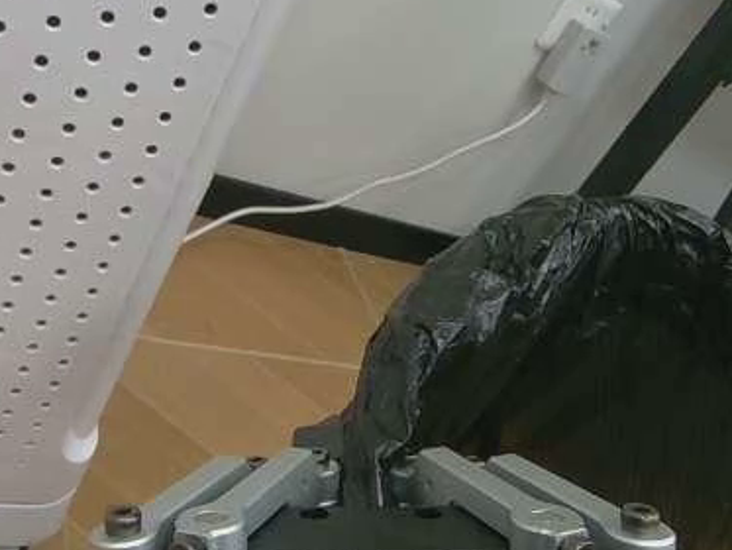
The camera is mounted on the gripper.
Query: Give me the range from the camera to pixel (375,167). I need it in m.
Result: 1.003
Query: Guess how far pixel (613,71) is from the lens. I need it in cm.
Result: 102.9
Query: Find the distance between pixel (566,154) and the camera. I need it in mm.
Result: 1098
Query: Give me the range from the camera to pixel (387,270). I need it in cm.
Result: 108.8
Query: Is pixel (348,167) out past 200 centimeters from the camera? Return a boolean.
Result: False
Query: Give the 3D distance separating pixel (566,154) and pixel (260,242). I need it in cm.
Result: 44.8
